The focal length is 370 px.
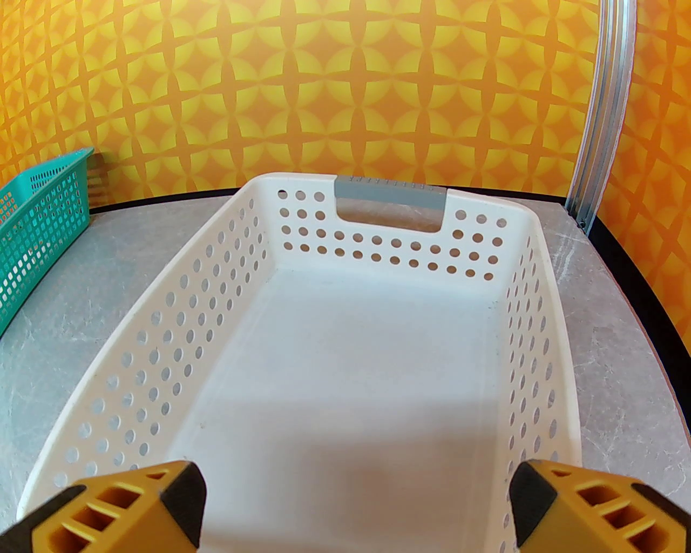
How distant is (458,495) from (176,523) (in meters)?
0.148

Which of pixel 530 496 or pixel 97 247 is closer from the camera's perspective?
pixel 530 496

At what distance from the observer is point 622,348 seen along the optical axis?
0.232m

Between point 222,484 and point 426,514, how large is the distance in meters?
0.112

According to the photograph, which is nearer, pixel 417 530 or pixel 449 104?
pixel 417 530

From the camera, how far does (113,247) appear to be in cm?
35.4

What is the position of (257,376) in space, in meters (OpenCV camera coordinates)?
(-0.060, 0.051, 0.226)

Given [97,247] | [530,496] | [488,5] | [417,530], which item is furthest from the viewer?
[97,247]

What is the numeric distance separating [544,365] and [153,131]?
49.1cm

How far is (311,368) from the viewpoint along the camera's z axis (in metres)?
0.230

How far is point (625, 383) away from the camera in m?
0.207

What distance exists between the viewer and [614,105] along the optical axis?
29.2 centimetres

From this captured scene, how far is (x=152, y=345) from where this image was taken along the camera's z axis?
0.563ft

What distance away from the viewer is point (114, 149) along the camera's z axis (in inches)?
15.52

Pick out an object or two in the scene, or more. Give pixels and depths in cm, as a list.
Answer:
- white perforated basket (189, 324): 20.1 cm

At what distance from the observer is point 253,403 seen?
0.694 ft

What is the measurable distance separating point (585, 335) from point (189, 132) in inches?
19.05

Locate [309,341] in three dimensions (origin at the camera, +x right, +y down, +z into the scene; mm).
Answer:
(-27, 30, 246)
